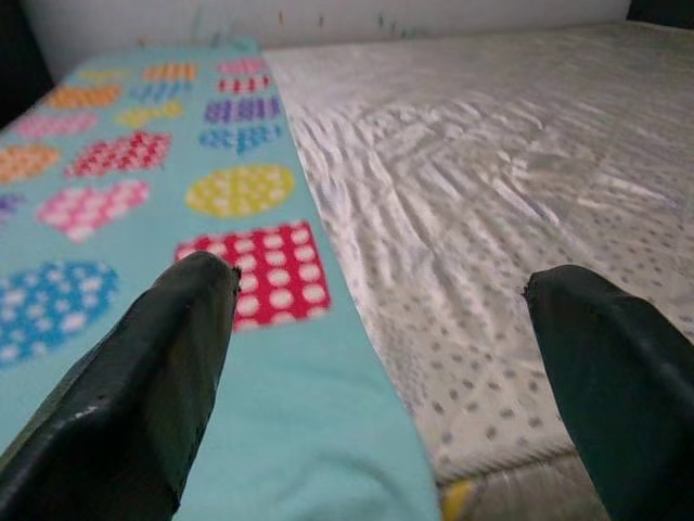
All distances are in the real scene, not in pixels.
Q1. How much distance lies between the spot at pixel <187, 112> and the spot at pixel <329, 216>, point to point? Reply in plain English.
A1. Approximately 46.5 cm.

Q2. How far off is the spot at pixel <103, 399> from whoever took this picture? Reply in plain English.
A2. Roughly 5.5 cm from the viewpoint.

Q3. Estimate the distance from the camera to the spot at pixel <246, 49>. Reply in plain English.
A3. Somewhere near 121.4 cm.

